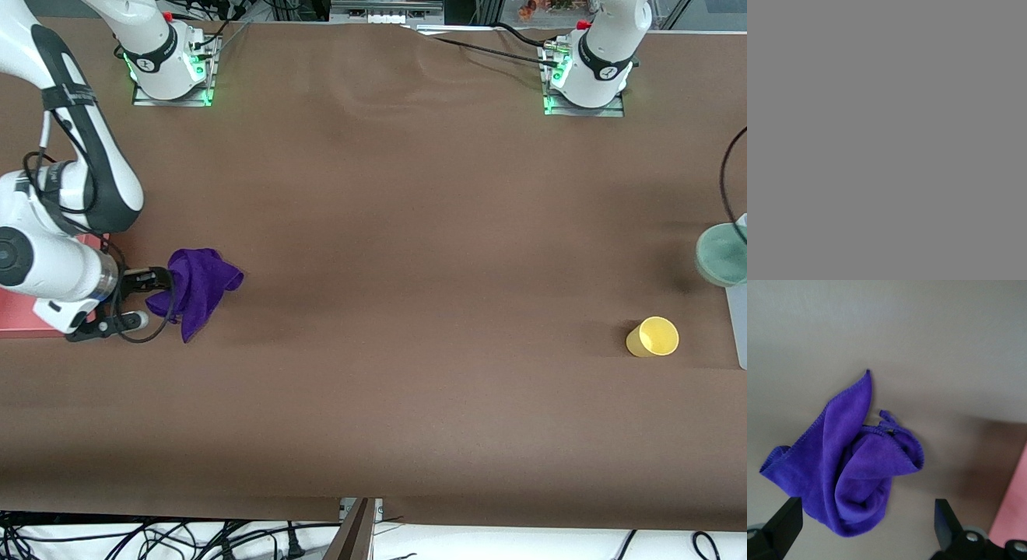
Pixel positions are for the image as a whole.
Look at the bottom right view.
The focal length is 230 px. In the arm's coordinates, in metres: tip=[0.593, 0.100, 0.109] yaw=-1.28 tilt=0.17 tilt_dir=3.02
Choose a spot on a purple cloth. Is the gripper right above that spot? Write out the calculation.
Purple cloth: at (852, 467)
Going straight down, the gripper lands at: (879, 459)
Gap right in the picture: about -0.029 m
Gap up in the picture: about -0.010 m
Picture right, in the arm's axes = (cos(yaw), sin(yaw)) = (cos(-1.28), sin(-1.28)) = (0.287, -0.958)
Picture up, in the arm's axes = (-sin(yaw), cos(yaw)) = (0.958, 0.287)
Move = gap right * picture right + gap up * picture up = -0.029 * (0.287, -0.958) + (-0.010) * (0.958, 0.287) = (-0.018, 0.025) m
New position = tip + move = (0.593, 0.100) + (-0.018, 0.025) = (0.575, 0.125) m
Distance to move = sqrt((-0.018)^2 + 0.025^2) = 0.031 m
Lined up (within 0.02 m)? 0.031 >= 0.02, so no
